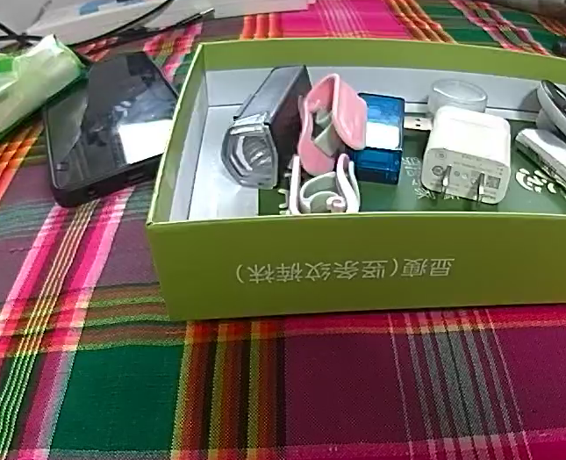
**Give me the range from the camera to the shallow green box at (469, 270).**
~14.5 centimetres

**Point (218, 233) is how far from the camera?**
~13.4 centimetres

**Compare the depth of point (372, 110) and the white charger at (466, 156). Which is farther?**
point (372, 110)

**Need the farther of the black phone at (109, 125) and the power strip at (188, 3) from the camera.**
the power strip

